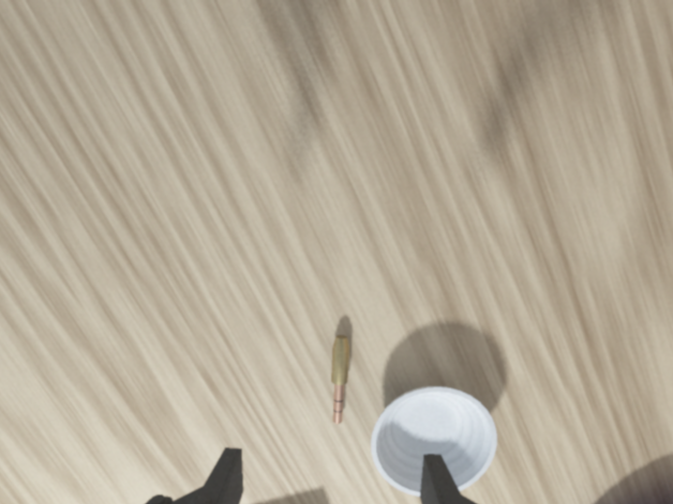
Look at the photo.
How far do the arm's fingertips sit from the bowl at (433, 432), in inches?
4.6 in
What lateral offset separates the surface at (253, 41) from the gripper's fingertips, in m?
0.045 m to the left
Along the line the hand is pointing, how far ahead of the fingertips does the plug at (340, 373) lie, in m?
0.081 m
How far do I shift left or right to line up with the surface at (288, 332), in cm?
2.9 cm to the left
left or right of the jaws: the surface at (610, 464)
Right
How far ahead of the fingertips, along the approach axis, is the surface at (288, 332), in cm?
9.2 cm
